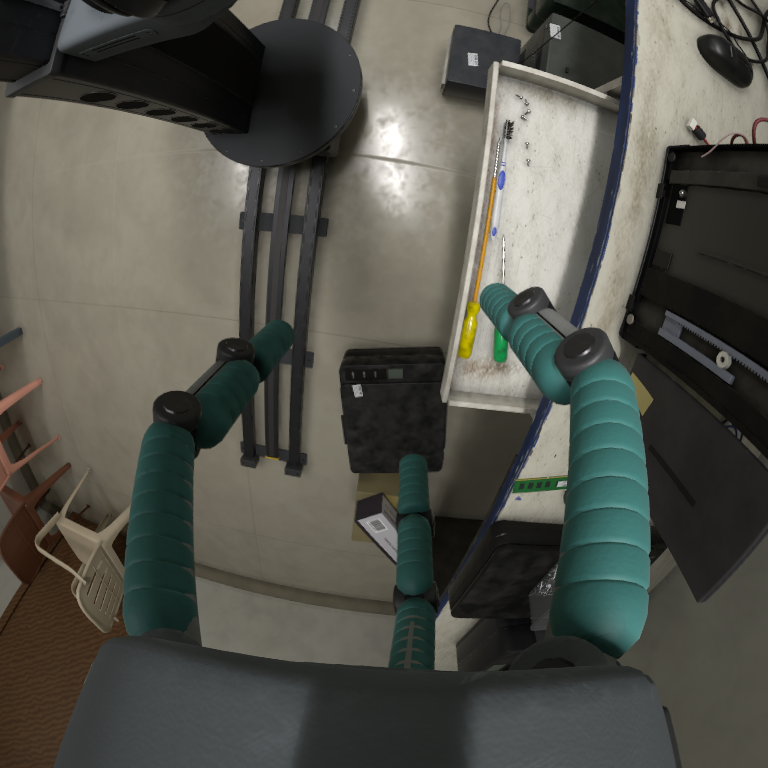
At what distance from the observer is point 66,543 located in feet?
5.500

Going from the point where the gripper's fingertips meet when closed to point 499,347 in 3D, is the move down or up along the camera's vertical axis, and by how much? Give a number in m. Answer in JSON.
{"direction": "up", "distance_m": 0.053}

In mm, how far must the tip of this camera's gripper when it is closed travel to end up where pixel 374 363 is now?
948

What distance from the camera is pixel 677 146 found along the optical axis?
255mm

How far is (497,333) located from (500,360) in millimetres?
43

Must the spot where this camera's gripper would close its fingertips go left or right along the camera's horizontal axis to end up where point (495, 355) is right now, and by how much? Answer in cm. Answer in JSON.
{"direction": "right", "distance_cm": 16.5}

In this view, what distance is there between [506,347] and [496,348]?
16 mm

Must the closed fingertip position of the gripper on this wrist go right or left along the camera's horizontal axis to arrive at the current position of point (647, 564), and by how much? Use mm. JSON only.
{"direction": "right", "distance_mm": 34}

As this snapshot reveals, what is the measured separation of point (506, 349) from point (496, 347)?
0.016m

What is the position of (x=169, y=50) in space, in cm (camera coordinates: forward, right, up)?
(31.5, -33.7, 52.4)

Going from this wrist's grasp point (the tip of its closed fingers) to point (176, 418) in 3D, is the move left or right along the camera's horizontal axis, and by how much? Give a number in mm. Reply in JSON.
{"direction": "left", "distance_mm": 61}

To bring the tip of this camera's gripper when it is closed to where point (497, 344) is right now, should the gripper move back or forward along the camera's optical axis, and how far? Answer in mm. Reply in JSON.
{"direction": "forward", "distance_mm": 354}

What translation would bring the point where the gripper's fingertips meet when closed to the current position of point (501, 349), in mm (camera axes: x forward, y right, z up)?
(354, 172, 50)

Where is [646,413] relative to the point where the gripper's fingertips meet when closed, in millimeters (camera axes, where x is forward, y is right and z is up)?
(160, 288, -35)

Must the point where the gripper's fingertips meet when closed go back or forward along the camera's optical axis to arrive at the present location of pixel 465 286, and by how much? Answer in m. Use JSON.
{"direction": "forward", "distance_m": 0.316}

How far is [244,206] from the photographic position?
1.012 metres

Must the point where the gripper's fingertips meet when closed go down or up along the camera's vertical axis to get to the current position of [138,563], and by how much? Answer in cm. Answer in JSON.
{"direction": "down", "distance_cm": 3.7}

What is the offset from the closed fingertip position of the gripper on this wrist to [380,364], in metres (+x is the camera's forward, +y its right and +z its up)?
(0.937, -0.016, 0.058)

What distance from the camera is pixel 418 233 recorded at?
1.047 meters

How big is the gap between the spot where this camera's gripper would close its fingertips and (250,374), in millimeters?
70
